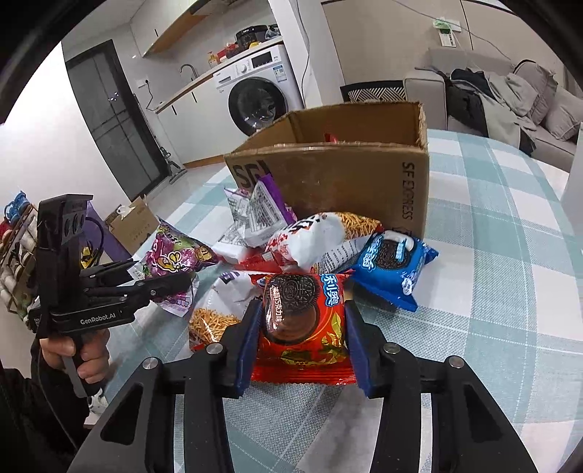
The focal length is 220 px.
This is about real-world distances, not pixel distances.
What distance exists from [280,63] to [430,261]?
4.659ft

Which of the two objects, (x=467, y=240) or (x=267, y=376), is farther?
(x=467, y=240)

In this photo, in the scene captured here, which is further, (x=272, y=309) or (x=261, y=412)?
(x=261, y=412)

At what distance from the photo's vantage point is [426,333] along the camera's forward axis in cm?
13.7

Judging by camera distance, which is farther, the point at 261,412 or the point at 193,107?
the point at 193,107

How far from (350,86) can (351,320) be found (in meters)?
1.875

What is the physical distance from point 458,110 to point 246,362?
44.14 inches

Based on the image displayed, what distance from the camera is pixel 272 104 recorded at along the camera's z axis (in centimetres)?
127.9

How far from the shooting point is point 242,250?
0.740 feet

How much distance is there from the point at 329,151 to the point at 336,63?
1.752m

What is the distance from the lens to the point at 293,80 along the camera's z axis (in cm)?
108.5

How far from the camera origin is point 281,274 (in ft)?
0.403

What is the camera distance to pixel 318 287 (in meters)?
0.116

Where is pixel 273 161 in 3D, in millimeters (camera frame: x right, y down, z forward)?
(-26, -82, 190)

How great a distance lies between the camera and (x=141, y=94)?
1.491 m

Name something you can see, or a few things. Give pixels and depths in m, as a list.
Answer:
- red cookie packet [304, 328]: 0.101 m
- open cardboard box [346, 178]: 0.166 m
- blue cookie packet [395, 266]: 0.148 m

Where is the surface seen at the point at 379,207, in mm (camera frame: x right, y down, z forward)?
(62, -35, 170)

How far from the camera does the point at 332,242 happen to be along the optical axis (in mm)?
158
